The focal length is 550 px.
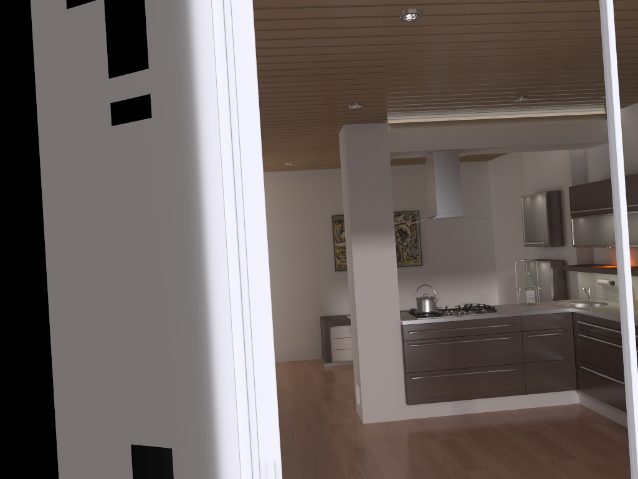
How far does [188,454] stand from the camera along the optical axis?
1.46 m

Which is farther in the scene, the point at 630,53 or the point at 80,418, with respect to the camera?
the point at 630,53

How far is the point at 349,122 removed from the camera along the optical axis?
492 centimetres

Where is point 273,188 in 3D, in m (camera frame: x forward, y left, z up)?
(7.86, 0.65, 0.72)

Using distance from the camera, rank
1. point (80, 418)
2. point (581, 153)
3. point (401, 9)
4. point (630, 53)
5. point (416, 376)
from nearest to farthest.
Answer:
point (80, 418) < point (401, 9) < point (630, 53) < point (416, 376) < point (581, 153)

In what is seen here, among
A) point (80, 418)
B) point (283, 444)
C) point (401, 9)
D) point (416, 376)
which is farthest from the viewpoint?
point (416, 376)

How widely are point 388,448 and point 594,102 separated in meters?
3.37

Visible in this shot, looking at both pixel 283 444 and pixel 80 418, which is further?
pixel 283 444

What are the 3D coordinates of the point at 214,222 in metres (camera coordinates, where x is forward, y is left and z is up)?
(1.47, 0.28, 0.04)

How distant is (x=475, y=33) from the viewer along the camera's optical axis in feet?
9.62

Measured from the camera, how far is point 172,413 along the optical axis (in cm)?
146

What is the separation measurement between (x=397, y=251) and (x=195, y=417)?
6.70m

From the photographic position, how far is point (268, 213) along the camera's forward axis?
309 inches

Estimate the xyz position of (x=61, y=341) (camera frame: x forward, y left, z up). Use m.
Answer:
(1.43, 0.67, -0.26)

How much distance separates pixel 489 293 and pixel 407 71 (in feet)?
17.5

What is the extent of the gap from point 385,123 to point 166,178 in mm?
3811

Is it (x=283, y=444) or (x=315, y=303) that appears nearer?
(x=283, y=444)

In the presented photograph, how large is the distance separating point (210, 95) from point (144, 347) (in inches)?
27.2

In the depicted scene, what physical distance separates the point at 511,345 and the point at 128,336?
428 cm

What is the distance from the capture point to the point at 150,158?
1.46 metres

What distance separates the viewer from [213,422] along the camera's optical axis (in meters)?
1.46

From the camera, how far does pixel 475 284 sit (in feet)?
26.6

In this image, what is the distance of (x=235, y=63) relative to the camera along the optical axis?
59.5 inches
